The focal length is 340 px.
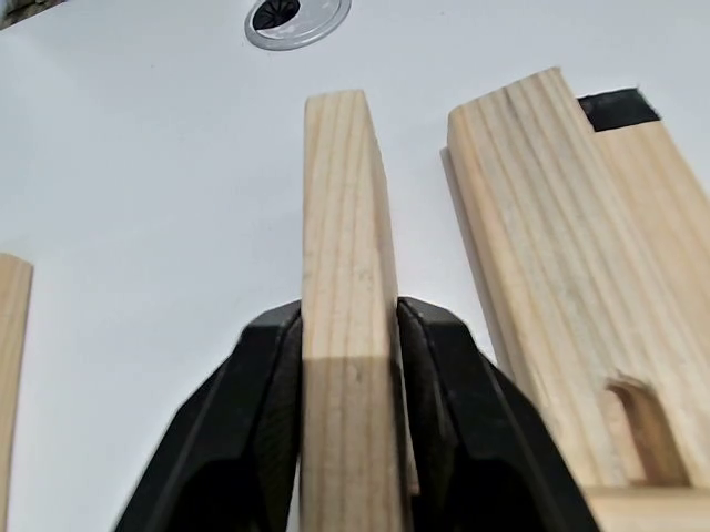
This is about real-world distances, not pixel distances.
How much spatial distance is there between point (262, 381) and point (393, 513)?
36mm

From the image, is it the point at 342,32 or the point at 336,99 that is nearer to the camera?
the point at 336,99

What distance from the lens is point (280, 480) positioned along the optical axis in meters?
0.063

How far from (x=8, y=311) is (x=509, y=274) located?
0.175 metres

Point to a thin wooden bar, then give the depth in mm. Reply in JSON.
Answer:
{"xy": [344, 221], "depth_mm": 93}

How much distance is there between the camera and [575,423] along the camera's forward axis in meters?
0.072

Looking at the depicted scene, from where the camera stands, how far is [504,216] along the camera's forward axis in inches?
3.71

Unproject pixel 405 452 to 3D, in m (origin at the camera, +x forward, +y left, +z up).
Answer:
(0.079, -0.012, -0.039)

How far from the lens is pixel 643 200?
95 millimetres

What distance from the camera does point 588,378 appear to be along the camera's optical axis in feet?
0.248

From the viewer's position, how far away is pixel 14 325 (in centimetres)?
12.5

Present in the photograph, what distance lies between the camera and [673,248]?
0.088 meters

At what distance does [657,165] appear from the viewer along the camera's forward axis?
0.322ft

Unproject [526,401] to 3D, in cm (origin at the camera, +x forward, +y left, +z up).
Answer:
(6.1, -3.1, -2.1)

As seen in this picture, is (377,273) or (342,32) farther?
(342,32)

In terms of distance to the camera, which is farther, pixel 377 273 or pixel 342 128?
pixel 342 128

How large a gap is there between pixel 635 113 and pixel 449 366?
10.8 cm

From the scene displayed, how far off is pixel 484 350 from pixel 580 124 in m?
0.073
